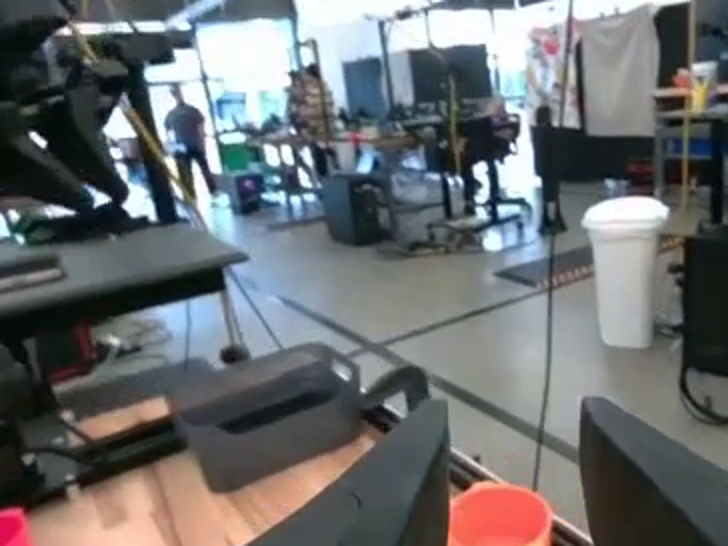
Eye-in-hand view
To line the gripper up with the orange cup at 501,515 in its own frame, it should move 2.4 cm right and 28.4 cm down.
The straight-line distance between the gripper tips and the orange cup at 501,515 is 44.4 cm.
